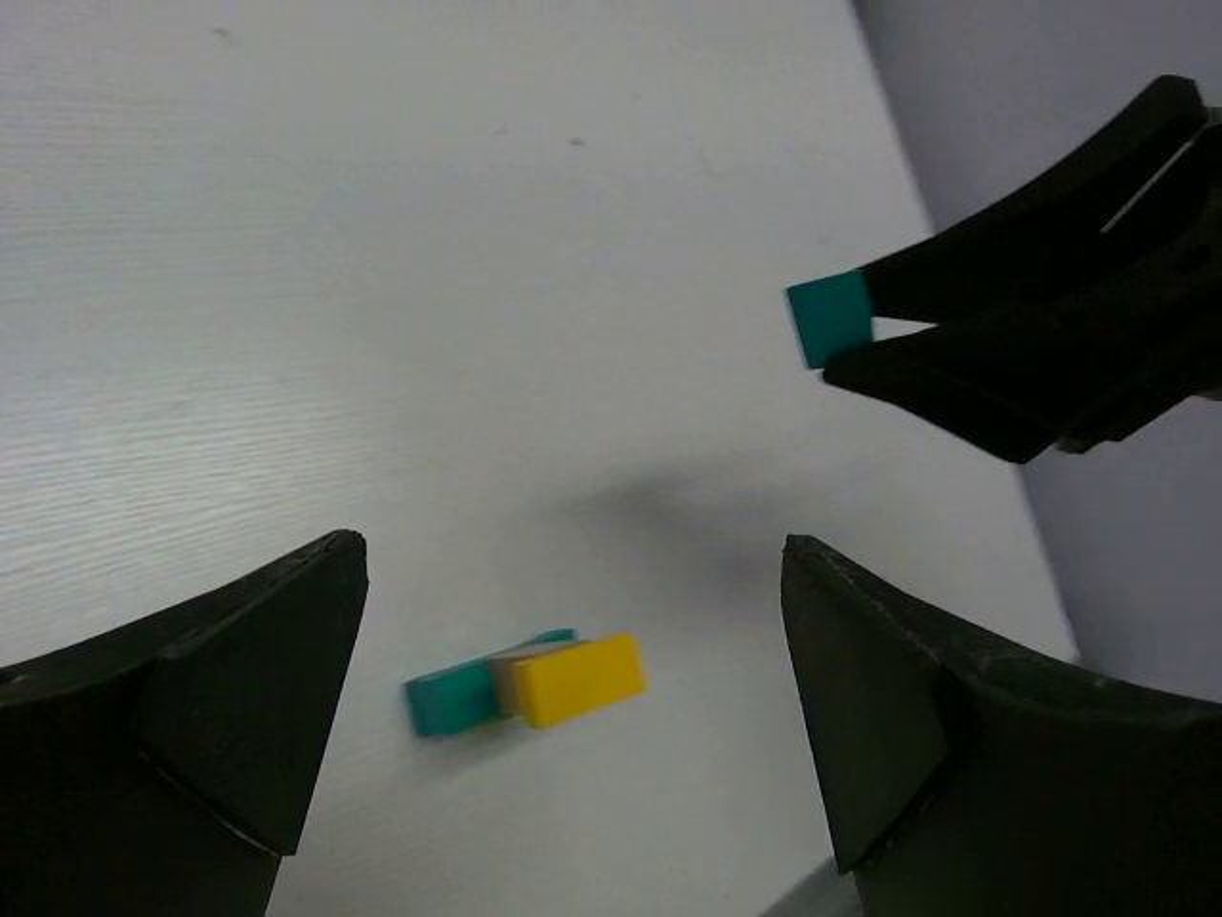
Would the left-right distance between the yellow block at <566, 682> and the teal block at <833, 314> start shrinking if the yellow block at <566, 682> rolled toward the left of the picture?
1. no 2. yes
Answer: 1
If this photo were turned upside down, which would then appear higher in it: the teal block at <833, 314> or the yellow block at <566, 682>?
1. the yellow block 2. the teal block
Answer: 1
If I push the teal block at <833, 314> from its right side, will it move toward the centre or away from the centre of the photo?
1. away from the centre 2. toward the centre
Answer: 2
If pixel rows were numbered from the bottom of the photo upward, which of the teal block at <833, 314> or the yellow block at <566, 682> would sit on a higher-numbered row?
1. the teal block 2. the yellow block
Answer: 1
